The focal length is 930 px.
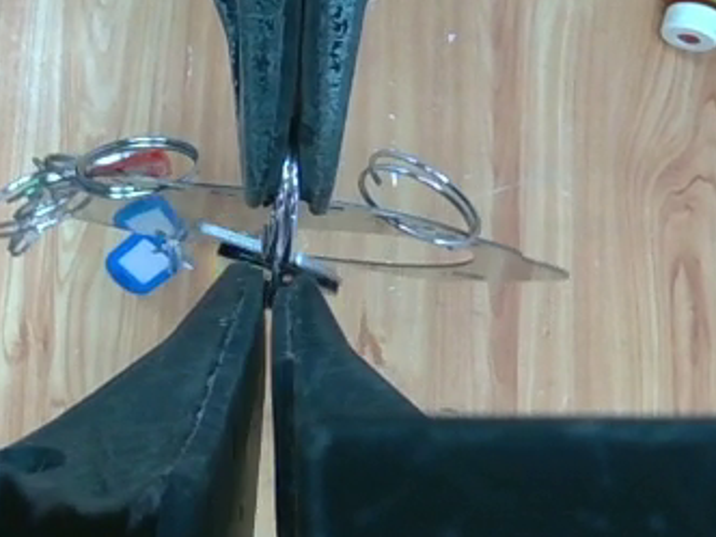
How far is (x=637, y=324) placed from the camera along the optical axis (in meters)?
0.44

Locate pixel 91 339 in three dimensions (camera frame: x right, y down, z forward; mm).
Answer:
(-108, 28, 373)

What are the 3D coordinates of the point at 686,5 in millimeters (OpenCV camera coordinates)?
(153, -123, 429)

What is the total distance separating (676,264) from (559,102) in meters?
0.10

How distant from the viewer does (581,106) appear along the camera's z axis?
43.7 centimetres

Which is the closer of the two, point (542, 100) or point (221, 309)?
point (221, 309)

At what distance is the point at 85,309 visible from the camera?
37.3 cm

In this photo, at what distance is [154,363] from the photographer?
103mm

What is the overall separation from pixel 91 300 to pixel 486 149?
0.611ft

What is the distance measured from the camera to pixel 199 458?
0.257 ft

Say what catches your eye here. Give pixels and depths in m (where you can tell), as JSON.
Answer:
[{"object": "keyring", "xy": [436, 229]}, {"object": "keys", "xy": [143, 259], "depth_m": 0.372}]

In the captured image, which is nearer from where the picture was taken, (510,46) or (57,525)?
(57,525)

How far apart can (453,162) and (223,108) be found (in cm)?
10.7

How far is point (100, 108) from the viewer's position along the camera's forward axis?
374 mm

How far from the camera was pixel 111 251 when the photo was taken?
1.230 feet

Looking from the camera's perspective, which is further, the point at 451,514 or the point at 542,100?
the point at 542,100

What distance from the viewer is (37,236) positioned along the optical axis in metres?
0.36
